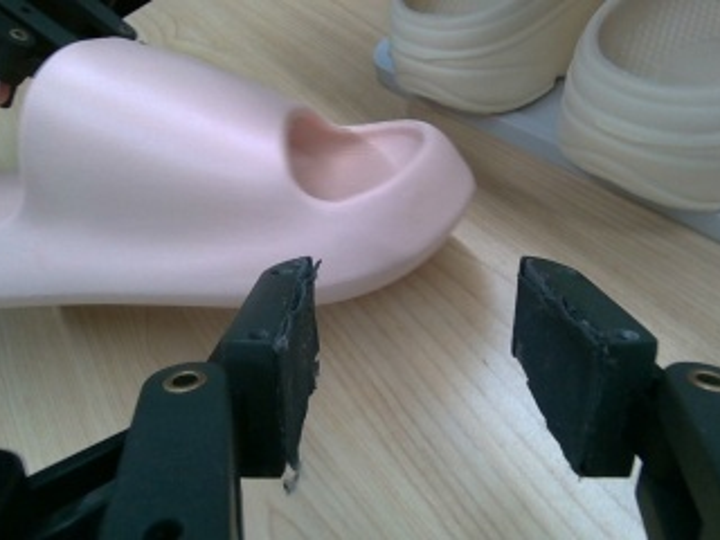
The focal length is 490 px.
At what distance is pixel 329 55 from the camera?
32.7cm

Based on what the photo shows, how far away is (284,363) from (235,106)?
0.122 metres

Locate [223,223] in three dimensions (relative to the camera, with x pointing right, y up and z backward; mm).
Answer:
(-47, 16, -170)

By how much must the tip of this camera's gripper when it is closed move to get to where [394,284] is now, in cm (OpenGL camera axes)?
(0.3, 0.2, -10.2)

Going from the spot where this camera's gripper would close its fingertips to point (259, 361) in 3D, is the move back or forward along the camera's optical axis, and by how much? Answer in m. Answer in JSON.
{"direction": "back", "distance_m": 0.039}

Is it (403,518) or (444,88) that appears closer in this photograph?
(403,518)

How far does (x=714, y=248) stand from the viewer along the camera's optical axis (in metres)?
0.183

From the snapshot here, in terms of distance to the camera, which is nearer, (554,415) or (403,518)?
(554,415)

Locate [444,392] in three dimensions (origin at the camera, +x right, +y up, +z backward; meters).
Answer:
(0.032, -0.046, -0.182)

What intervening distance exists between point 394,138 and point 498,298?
0.077 meters

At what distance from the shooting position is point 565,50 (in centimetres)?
22.1

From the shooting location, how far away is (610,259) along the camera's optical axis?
19.2 cm

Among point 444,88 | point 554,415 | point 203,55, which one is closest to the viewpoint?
point 554,415

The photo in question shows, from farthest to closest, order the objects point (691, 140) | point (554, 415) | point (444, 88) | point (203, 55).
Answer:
1. point (203, 55)
2. point (444, 88)
3. point (691, 140)
4. point (554, 415)

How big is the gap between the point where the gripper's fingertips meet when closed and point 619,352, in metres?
0.048

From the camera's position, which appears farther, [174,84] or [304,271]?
[174,84]

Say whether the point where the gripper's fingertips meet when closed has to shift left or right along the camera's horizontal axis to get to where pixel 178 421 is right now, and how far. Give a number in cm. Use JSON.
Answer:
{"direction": "left", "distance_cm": 3.6}

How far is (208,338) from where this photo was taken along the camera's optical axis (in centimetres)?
22.6

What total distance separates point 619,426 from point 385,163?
0.138m

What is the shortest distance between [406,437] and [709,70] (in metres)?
0.179

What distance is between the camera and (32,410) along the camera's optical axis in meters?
0.231

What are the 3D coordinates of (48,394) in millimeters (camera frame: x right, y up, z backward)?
(-147, -59, -234)

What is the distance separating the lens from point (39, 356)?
0.817 feet

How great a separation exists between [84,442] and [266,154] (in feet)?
0.500

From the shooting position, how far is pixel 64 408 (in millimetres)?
227

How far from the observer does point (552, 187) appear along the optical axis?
219 mm

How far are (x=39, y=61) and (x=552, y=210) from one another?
0.691 ft
